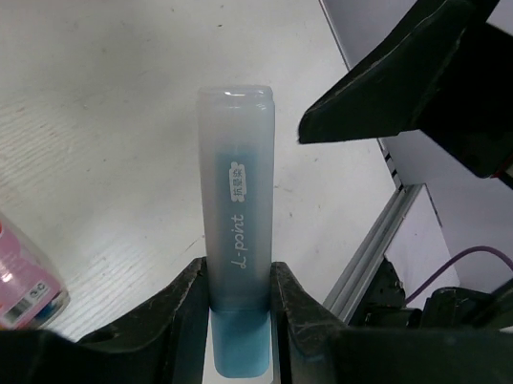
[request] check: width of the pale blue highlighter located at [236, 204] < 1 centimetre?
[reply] Nope.
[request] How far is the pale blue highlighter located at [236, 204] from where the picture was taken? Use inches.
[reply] 4.8 inches.
